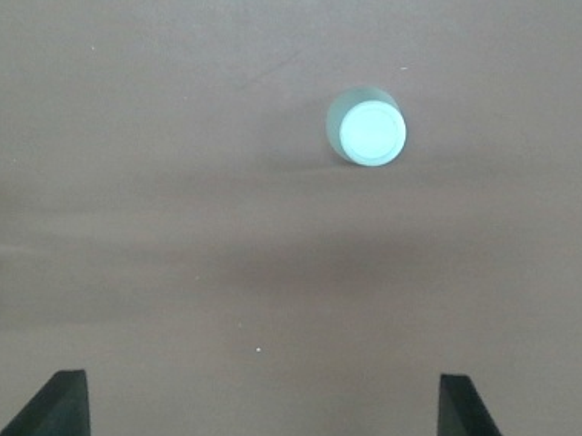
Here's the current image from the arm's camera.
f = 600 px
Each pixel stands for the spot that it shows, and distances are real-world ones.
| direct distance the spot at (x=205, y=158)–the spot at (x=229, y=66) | 9.4cm |
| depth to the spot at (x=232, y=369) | 64.6cm |
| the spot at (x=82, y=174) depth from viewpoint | 59.7cm |
